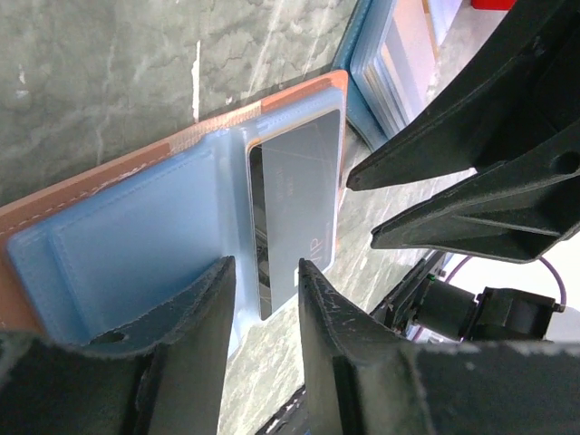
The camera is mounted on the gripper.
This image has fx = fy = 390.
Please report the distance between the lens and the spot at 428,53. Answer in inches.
9.4

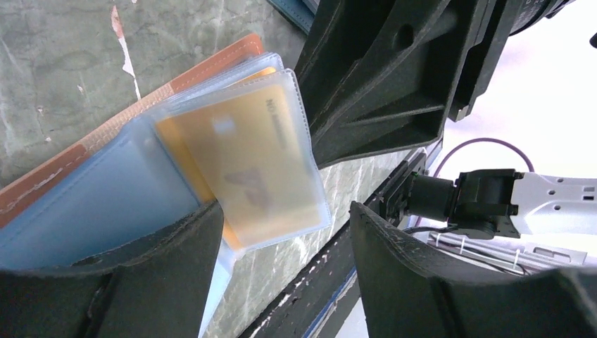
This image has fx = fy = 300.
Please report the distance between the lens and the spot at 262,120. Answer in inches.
4.8

